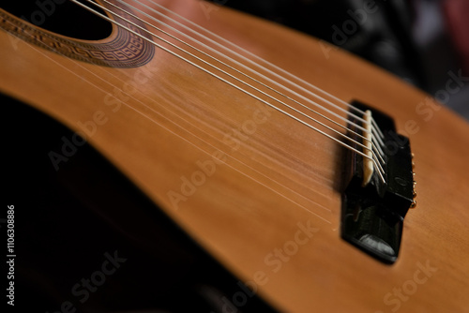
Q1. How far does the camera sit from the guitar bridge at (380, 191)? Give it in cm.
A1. 68.9 cm

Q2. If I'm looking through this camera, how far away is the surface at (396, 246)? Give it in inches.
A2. 26.0 in

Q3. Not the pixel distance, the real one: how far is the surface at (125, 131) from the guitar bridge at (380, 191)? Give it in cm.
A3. 26.7 cm

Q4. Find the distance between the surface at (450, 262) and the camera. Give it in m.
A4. 0.676 m

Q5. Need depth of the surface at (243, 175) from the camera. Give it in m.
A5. 0.658 m

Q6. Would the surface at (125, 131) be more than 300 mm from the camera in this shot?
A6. Yes

